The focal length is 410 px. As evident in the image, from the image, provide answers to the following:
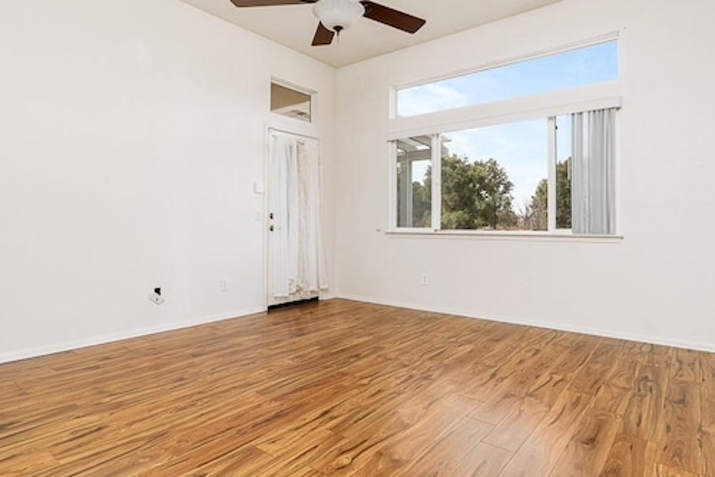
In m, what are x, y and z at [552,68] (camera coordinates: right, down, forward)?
(1.99, -1.74, 4.08)

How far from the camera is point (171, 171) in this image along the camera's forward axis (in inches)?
160

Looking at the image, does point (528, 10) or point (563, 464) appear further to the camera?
point (528, 10)

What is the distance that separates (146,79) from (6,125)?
1.20 m

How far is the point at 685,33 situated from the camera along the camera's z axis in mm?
3321

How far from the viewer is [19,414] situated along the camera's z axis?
225 centimetres

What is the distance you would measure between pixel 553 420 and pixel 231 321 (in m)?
3.27

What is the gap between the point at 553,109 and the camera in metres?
3.99

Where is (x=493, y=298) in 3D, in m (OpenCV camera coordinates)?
(1.49, 0.65, 4.44)

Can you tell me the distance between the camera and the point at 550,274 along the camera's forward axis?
407 centimetres

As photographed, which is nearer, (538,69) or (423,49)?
(538,69)

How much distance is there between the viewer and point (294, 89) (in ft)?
17.8

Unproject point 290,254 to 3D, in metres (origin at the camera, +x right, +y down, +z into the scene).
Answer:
(-0.85, 0.19, 5.21)

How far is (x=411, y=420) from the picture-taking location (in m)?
2.14

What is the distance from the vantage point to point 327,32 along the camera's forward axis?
3.36 metres

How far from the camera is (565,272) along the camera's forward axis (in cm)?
398

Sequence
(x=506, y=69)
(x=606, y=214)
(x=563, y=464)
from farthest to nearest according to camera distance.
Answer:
(x=506, y=69)
(x=606, y=214)
(x=563, y=464)

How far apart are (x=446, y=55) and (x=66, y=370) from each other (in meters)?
4.75

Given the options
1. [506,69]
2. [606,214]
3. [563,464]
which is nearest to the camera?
[563,464]

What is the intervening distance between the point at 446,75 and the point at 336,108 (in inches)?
67.7

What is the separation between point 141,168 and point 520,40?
4.03 meters

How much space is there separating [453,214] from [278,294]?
2342 millimetres

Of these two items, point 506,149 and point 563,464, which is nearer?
point 563,464
